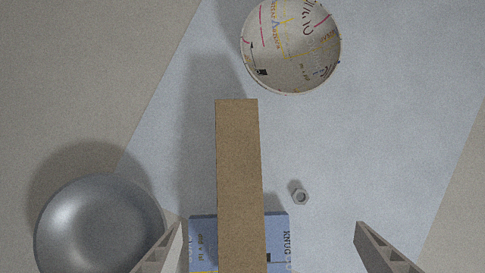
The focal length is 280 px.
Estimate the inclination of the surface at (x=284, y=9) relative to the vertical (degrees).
31

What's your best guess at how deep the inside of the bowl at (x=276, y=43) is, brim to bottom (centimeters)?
3.4

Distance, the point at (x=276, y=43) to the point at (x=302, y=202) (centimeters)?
17.4

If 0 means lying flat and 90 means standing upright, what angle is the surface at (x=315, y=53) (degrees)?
39

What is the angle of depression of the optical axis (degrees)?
86

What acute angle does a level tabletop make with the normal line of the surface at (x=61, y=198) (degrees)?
37

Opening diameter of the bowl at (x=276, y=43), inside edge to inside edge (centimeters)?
9.7

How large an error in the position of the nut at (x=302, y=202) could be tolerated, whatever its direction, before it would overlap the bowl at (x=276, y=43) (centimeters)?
9.7

